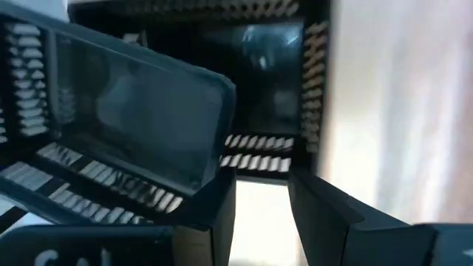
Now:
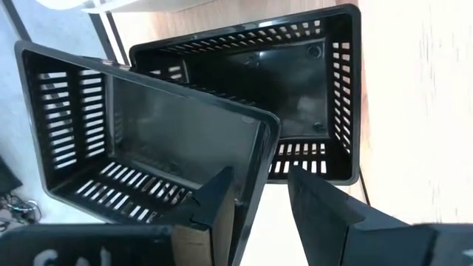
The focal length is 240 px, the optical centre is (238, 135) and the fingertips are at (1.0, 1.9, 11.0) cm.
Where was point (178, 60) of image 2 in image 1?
[137, 27]
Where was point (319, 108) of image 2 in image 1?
[289, 101]
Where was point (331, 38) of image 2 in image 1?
[307, 21]
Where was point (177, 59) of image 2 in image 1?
[135, 25]
